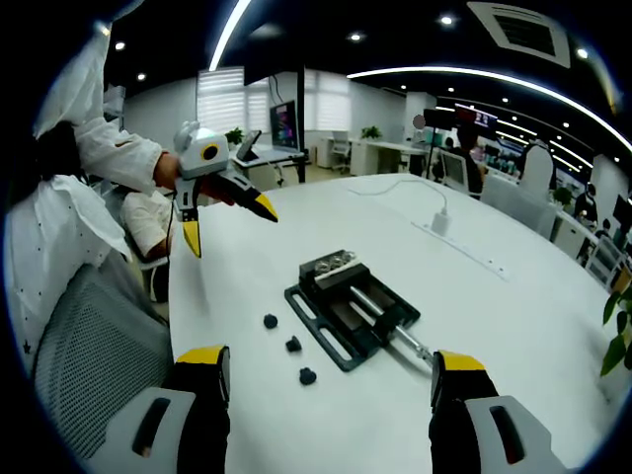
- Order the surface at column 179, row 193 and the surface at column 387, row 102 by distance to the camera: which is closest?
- The surface at column 179, row 193
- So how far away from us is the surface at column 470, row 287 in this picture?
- 31.4 centimetres
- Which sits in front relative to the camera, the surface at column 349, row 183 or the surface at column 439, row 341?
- The surface at column 439, row 341
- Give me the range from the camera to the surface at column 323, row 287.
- 25.3 centimetres
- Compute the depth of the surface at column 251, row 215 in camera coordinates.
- 53.1 centimetres
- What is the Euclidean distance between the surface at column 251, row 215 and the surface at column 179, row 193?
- 29.5 centimetres
